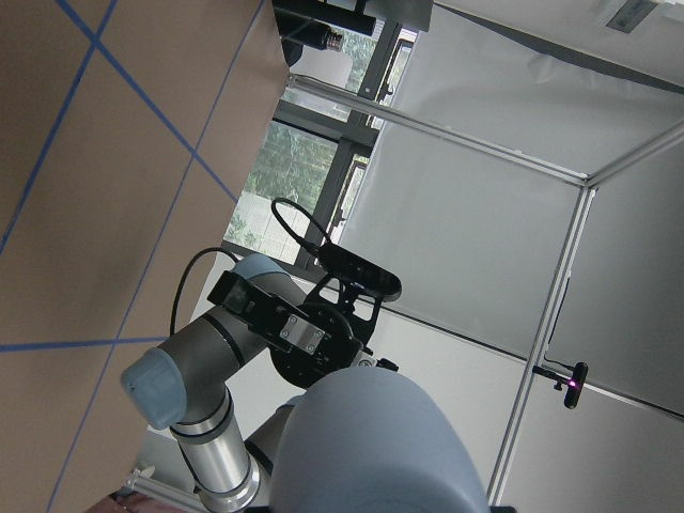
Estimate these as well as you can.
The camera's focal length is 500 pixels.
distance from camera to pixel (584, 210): 1.644 metres
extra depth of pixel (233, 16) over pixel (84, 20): 0.337 metres
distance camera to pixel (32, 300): 0.653 metres
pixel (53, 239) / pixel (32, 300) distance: 0.085 metres
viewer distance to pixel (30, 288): 0.641 metres
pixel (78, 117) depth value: 0.627 metres
